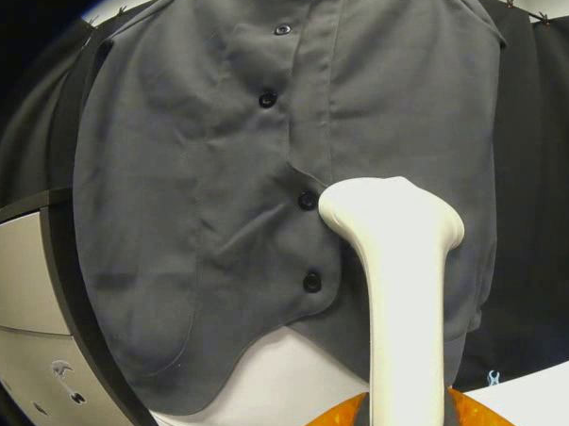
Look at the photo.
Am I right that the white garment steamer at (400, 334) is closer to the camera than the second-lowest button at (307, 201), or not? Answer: yes
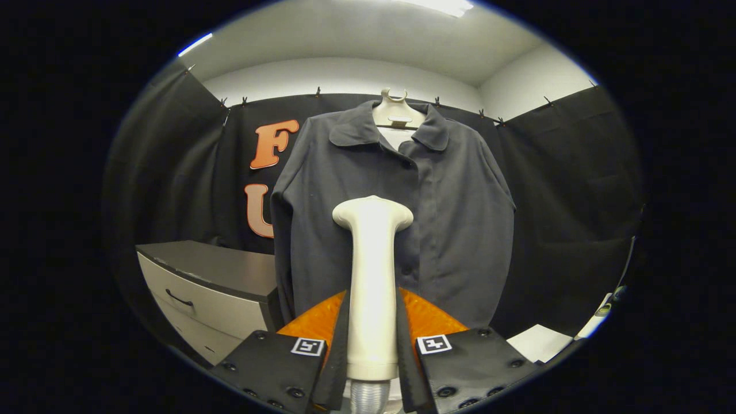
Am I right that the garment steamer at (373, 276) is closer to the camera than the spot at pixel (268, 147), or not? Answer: yes
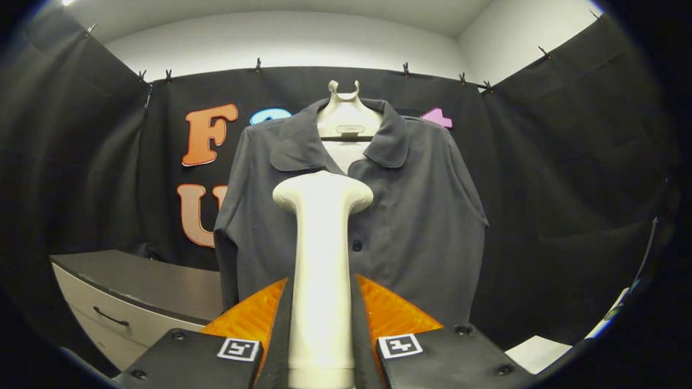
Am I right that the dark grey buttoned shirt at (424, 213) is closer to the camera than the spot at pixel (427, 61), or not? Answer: yes
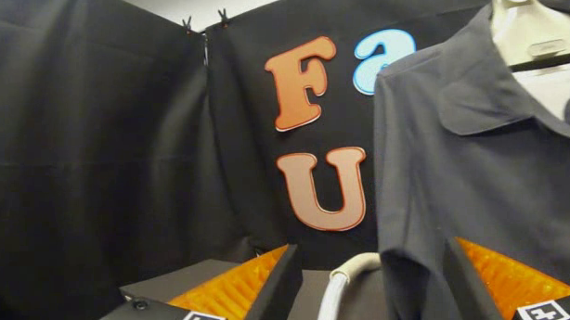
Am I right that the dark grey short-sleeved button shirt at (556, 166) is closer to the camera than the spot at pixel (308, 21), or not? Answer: yes
